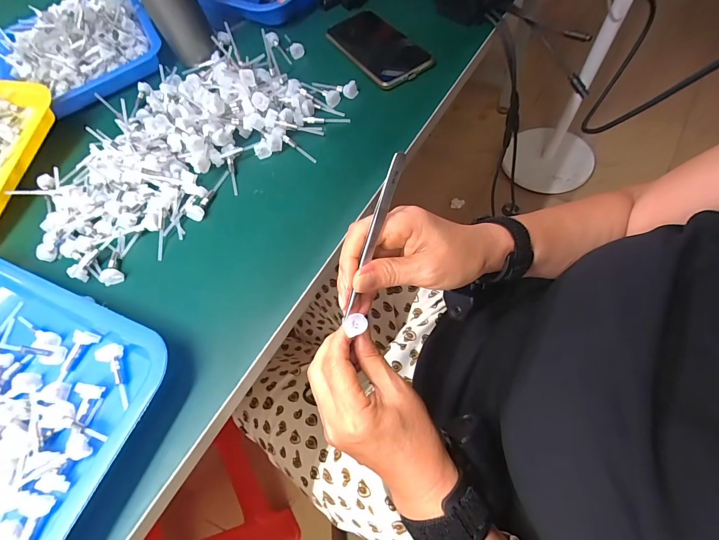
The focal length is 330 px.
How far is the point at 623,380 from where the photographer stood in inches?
8.46

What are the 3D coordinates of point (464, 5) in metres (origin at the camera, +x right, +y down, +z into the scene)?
(0.128, -0.323, 0.410)

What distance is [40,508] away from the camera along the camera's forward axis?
24.4 cm

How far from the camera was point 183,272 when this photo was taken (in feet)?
1.106

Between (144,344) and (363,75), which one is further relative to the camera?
(363,75)

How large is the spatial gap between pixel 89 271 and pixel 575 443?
45.6cm

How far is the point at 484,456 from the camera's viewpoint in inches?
10.59

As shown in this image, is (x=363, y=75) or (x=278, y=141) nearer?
(x=278, y=141)

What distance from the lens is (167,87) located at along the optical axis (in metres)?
0.414

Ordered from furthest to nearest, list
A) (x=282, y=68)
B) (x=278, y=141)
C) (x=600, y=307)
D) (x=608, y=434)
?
1. (x=282, y=68)
2. (x=278, y=141)
3. (x=600, y=307)
4. (x=608, y=434)

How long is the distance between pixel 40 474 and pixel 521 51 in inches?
52.49

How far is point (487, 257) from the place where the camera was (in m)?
0.268

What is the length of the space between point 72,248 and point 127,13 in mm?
449

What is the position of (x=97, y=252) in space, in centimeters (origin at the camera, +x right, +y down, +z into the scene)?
(-27.4, -1.8, 35.1)

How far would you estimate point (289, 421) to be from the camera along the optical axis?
1.563 feet

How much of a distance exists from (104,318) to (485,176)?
1203mm

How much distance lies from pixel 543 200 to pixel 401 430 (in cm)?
110.0

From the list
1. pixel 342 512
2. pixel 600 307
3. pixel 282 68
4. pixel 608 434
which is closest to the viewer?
pixel 608 434

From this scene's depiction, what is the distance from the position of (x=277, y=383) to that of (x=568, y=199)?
1.097 meters

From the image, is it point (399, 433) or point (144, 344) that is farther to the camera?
point (144, 344)

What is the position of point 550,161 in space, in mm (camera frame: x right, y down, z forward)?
(637, -360, 1118)

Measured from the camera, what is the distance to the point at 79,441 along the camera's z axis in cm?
25.9

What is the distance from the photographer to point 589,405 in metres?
0.222
